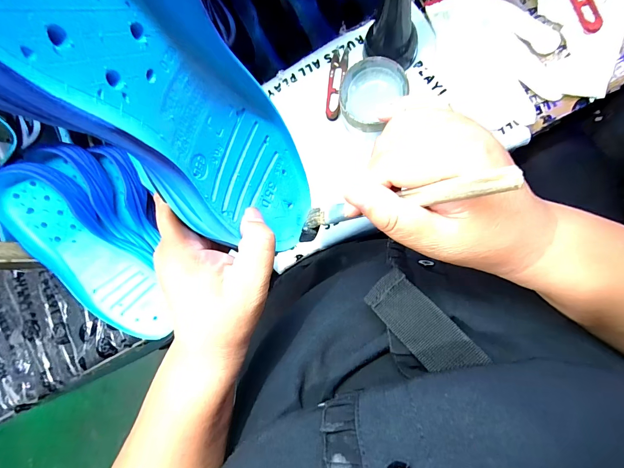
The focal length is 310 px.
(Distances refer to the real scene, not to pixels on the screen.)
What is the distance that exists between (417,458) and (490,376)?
0.05m

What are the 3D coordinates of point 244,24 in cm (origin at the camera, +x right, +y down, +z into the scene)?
(-10.7, -33.6, 50.2)

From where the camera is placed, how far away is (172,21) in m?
0.13

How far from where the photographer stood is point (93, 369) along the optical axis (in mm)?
473

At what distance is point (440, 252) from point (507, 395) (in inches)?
2.84

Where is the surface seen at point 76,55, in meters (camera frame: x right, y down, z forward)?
(-0.083, -0.063, 0.111)

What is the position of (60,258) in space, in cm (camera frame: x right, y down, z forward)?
(-28.9, 2.9, 36.0)

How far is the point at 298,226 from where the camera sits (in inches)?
10.15

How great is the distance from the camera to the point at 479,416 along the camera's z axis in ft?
0.45

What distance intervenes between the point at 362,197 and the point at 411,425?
0.361 ft

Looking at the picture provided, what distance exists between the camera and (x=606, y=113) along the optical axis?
1.637ft

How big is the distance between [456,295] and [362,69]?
0.30 m

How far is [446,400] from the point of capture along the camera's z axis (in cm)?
14.4

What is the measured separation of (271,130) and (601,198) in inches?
20.70

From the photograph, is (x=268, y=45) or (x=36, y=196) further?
(x=268, y=45)

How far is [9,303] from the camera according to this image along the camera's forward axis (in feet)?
1.62

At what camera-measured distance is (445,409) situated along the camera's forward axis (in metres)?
0.14

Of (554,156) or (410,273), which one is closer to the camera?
(410,273)

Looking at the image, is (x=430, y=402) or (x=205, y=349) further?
(x=205, y=349)

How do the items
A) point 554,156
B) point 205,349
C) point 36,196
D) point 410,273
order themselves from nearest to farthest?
point 205,349, point 410,273, point 36,196, point 554,156

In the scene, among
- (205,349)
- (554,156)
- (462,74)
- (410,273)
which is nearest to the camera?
(205,349)

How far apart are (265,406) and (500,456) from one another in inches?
6.43

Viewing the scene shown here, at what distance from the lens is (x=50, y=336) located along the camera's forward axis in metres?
0.48
